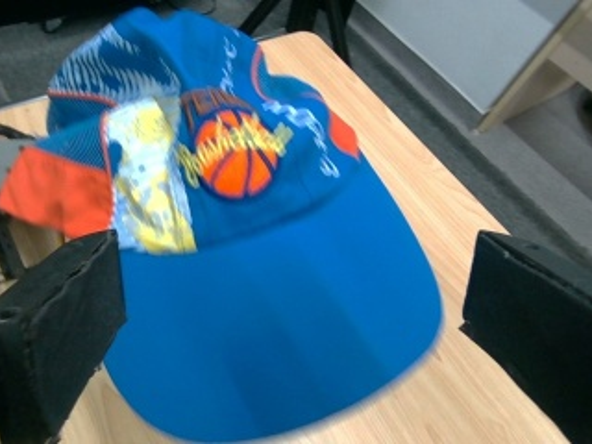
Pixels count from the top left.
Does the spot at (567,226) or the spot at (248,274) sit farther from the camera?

Looks like the spot at (567,226).

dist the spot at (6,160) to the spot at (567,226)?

Roughly 157.6 centimetres.

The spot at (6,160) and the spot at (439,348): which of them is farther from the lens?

It would be the spot at (439,348).

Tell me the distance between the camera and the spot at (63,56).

I'd say 137.3 centimetres.

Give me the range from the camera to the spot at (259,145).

Roughly 15.0 centimetres from the viewpoint.

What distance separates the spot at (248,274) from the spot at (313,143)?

About 6.0 centimetres.

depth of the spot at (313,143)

Depth: 16.8 centimetres.

